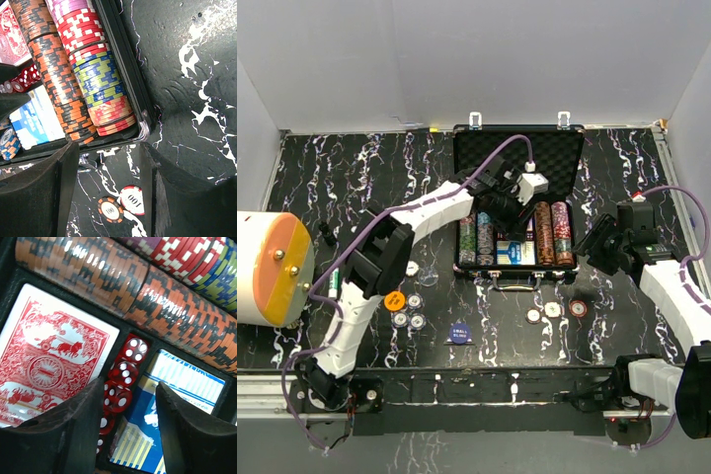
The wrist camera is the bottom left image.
Q: how far are the fingertips from the red card deck located at (x=42, y=365), in cm? The red card deck located at (x=42, y=365) is 5.7 centimetres away.
Q: how far are the fingertips from the blue card box located at (x=188, y=382), in cm? The blue card box located at (x=188, y=382) is 4.8 centimetres away.
